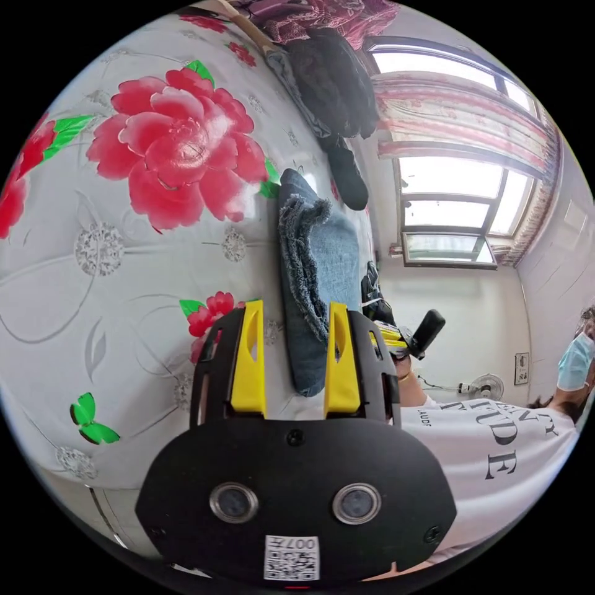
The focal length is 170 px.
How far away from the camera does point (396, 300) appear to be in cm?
254.6

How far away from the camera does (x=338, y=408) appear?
0.202 feet

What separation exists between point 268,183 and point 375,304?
125.8 cm

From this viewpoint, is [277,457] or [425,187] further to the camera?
[425,187]

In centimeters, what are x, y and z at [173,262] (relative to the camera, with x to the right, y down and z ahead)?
(-9.2, -2.9, 10.6)

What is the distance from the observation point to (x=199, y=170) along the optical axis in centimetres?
11.3

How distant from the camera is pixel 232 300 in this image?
16.6 cm

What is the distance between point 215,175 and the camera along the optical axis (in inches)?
5.17

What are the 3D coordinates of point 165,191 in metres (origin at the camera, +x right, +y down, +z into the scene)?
(-0.099, -0.082, 0.091)

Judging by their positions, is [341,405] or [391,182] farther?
[391,182]

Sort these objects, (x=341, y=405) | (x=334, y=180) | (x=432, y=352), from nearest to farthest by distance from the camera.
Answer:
(x=341, y=405)
(x=334, y=180)
(x=432, y=352)

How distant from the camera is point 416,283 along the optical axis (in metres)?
2.403

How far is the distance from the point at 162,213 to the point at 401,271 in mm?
3077

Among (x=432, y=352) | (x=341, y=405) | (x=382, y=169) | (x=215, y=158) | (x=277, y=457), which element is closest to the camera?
(x=277, y=457)

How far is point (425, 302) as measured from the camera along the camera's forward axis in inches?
90.12

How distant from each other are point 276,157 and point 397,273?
290.9 centimetres

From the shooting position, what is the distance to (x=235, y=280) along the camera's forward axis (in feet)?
0.559

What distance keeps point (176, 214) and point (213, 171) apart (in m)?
0.065

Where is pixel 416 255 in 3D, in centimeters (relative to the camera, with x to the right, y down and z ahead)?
(195.5, -79.0, 244.9)

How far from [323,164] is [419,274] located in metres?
2.689

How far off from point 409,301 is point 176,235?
2962 millimetres

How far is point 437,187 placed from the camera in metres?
1.617
